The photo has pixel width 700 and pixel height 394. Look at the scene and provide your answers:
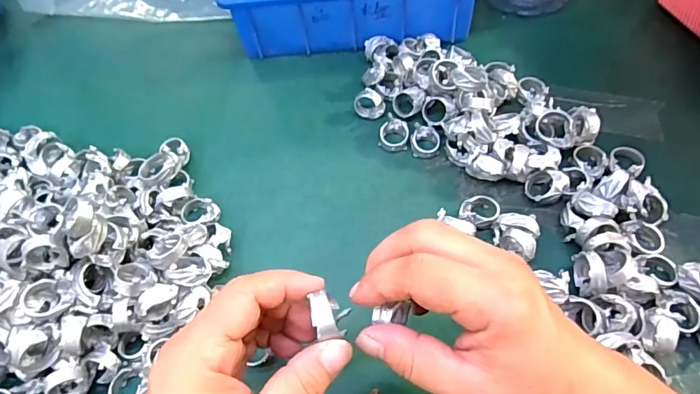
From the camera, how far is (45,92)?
458 mm

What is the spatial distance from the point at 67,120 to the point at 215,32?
0.17 m

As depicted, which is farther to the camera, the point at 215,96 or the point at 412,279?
the point at 215,96

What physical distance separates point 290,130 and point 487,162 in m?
0.17

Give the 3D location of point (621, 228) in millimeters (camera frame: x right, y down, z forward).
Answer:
(189, 22, 317)

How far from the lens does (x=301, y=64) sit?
448mm

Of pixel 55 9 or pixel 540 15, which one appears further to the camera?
pixel 55 9

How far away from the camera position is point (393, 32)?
434mm

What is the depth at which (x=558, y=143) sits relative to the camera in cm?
34.8

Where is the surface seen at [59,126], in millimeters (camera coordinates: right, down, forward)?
(-271, -66, 426)

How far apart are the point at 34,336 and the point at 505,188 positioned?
1.084 ft

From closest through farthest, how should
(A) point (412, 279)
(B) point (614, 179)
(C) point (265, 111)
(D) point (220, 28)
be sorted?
(A) point (412, 279) < (B) point (614, 179) < (C) point (265, 111) < (D) point (220, 28)

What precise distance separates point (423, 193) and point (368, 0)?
183 millimetres

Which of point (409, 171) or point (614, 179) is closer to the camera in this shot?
point (614, 179)

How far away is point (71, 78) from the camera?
46.9 cm

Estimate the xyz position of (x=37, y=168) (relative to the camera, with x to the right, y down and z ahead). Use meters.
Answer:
(-0.260, -0.024, 0.379)

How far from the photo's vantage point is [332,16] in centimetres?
41.9

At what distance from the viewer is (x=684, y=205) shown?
332mm

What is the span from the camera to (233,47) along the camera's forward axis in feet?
1.56

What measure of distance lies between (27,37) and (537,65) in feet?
1.80

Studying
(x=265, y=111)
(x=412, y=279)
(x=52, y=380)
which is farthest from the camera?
(x=265, y=111)

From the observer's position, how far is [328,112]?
41.1 centimetres

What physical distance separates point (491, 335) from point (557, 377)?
0.03m
